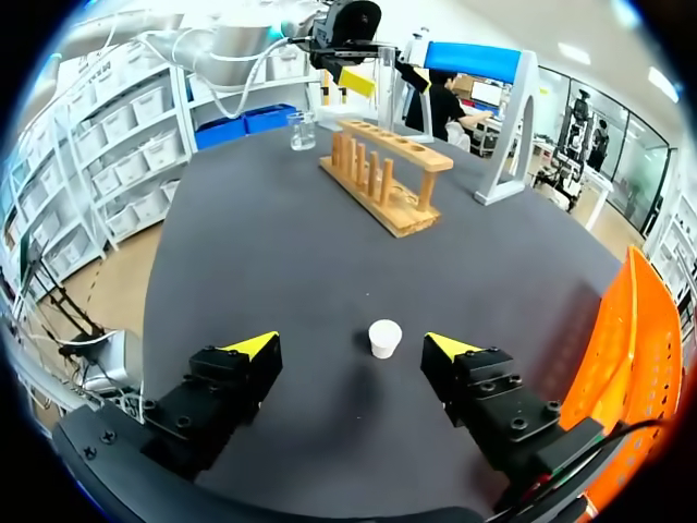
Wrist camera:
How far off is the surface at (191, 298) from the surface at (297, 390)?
14.6 centimeters or so.

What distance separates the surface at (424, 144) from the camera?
52.1 centimeters, roughly.

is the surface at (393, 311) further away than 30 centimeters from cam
No.

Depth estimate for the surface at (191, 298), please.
I'd say 19.0 centimeters.

